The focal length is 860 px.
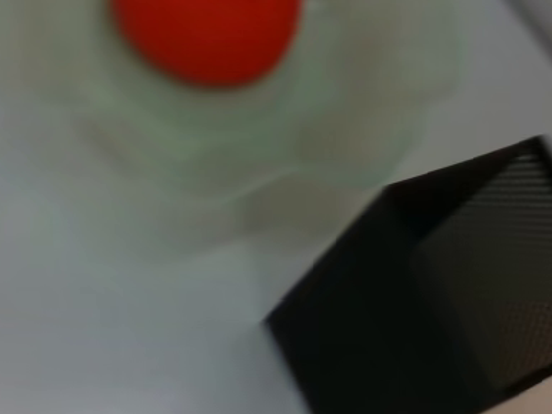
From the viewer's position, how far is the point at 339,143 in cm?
40.1

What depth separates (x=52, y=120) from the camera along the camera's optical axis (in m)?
0.360

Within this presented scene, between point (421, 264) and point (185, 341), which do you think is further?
point (185, 341)

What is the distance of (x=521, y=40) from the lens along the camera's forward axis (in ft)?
1.584

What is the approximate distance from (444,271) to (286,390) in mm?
78

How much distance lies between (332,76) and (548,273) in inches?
6.29

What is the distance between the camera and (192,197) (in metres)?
0.365

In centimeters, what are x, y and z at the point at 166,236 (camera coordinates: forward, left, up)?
(35.2, 4.4, -1.2)

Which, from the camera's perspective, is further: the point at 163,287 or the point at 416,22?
the point at 416,22

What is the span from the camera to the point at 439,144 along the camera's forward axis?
1.399 ft

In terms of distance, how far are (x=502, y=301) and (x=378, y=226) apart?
8.8 cm

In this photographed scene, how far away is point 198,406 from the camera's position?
32.4 cm

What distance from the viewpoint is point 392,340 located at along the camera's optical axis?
0.266 m

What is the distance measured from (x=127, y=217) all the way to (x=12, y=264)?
48 millimetres

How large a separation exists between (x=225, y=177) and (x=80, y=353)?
99 mm

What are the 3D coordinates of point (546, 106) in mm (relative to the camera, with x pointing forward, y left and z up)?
(465, -146, 55)

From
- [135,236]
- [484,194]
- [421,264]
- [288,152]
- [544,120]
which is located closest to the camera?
[421,264]

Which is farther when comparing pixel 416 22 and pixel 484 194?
pixel 416 22

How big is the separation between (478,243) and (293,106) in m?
0.120

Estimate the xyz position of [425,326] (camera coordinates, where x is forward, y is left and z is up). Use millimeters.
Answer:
(250, -43, -34)

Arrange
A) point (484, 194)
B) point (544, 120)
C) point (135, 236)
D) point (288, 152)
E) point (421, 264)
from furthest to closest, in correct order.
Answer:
point (544, 120)
point (288, 152)
point (135, 236)
point (484, 194)
point (421, 264)

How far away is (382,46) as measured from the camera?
415 millimetres

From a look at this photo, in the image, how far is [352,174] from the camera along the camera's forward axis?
397 mm
